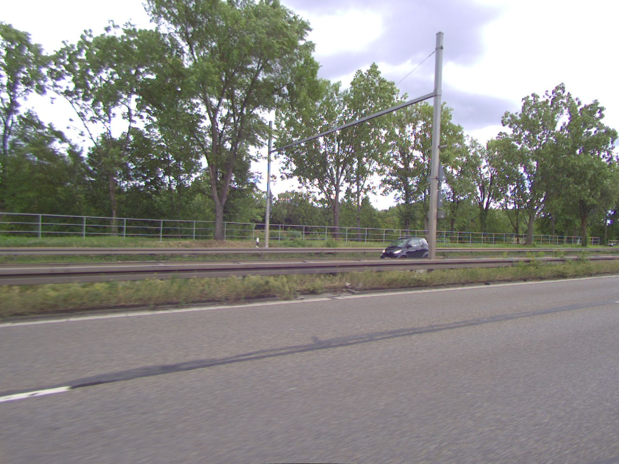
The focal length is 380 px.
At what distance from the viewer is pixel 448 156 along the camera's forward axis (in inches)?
1492

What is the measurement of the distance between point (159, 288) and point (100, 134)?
21.4m

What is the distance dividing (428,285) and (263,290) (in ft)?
17.5

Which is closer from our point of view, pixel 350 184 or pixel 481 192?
pixel 350 184

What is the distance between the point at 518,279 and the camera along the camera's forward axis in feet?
44.4

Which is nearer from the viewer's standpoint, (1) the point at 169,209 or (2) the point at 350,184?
(1) the point at 169,209

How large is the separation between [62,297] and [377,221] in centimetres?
3965

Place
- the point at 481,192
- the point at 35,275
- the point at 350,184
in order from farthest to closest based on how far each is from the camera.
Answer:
the point at 481,192, the point at 350,184, the point at 35,275

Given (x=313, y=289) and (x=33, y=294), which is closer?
(x=33, y=294)

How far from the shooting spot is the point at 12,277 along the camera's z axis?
23.2 feet

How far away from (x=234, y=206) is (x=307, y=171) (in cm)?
766

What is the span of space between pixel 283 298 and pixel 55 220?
2529 cm

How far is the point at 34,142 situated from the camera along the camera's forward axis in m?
24.4

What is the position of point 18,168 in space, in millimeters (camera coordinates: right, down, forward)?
(-17932, -3744, 23471)

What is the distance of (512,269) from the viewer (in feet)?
46.2

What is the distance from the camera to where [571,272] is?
1626 centimetres

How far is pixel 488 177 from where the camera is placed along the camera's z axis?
49.6 m

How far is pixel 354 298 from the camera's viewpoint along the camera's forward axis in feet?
29.2

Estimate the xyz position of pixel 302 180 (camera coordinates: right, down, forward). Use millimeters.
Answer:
(-661, -4571, 35267)

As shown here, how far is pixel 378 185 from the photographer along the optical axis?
140ft

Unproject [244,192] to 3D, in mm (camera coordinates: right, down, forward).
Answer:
(-5170, -3055, 30465)

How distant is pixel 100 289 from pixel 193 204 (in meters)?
21.9

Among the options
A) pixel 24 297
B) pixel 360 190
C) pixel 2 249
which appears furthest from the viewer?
pixel 360 190
